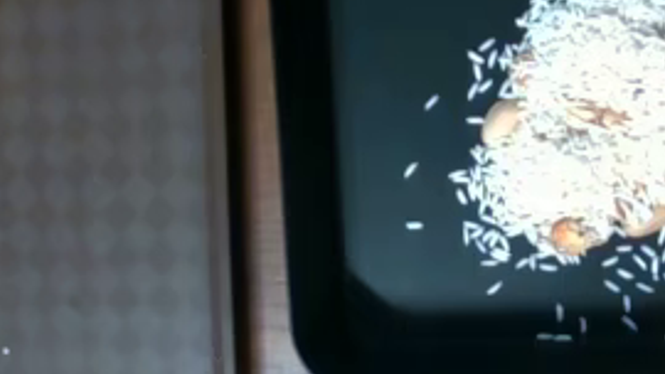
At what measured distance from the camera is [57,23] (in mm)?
333

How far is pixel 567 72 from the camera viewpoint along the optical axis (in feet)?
0.917

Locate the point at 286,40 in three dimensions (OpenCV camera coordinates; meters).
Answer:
(-0.015, -0.051, 0.285)

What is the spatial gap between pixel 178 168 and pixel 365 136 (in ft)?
0.252

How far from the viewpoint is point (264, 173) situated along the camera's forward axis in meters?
0.317

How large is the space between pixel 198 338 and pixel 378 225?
0.288 feet

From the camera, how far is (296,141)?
0.290 m

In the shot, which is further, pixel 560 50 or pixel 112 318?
pixel 112 318

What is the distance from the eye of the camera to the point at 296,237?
0.285 metres

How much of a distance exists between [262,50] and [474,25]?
82mm

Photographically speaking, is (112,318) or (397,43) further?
(112,318)

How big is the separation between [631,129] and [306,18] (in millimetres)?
123

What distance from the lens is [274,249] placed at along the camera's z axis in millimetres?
317

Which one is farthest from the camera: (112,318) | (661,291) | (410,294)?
(112,318)

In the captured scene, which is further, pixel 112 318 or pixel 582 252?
pixel 112 318

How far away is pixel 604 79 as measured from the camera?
0.276m

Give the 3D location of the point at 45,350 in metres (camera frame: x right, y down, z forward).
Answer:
(-0.120, 0.069, 0.344)

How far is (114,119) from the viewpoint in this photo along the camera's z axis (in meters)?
0.329

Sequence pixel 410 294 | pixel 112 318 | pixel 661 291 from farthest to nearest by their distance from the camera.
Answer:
pixel 112 318 → pixel 410 294 → pixel 661 291

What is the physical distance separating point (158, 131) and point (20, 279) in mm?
89

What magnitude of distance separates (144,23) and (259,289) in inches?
4.48

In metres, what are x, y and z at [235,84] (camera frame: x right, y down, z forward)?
(-0.037, -0.039, 0.318)

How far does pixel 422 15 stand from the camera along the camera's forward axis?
0.965 feet
